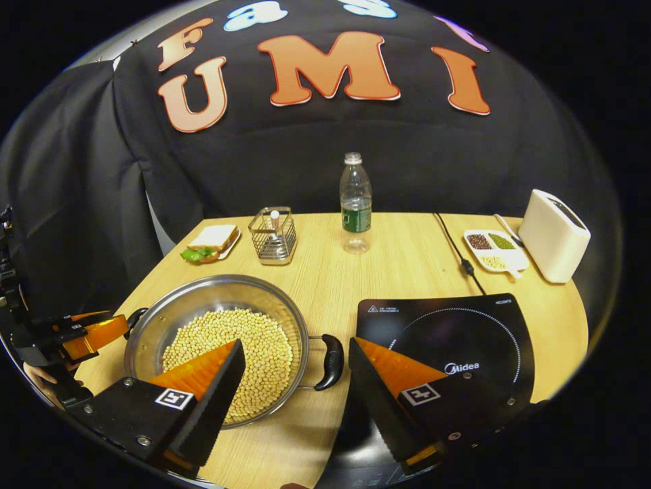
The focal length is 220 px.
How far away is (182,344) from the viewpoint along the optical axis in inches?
9.68

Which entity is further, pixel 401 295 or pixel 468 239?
pixel 468 239

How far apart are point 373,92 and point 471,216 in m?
0.508

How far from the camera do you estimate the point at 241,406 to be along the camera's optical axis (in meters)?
0.173

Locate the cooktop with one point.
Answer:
(447, 333)

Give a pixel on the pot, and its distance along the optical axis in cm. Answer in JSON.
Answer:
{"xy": [216, 299], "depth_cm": 30.8}

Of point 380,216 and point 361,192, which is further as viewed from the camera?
point 380,216

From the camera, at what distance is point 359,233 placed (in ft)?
1.462

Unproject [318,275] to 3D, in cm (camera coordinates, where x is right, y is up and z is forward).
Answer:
(-1.3, -6.8, 41.8)

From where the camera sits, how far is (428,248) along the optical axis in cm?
46.8

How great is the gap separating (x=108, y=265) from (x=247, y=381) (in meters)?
0.923

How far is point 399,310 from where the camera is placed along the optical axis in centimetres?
29.6

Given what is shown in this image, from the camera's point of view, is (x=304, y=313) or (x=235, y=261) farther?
(x=235, y=261)

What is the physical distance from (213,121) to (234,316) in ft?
2.005

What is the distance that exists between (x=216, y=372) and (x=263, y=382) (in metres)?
0.168

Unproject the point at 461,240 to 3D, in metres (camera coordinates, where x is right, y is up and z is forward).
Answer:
(0.349, 0.013, 0.477)

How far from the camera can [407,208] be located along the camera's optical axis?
66.1cm

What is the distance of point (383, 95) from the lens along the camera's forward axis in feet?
1.466

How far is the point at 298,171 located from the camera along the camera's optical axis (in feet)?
2.011
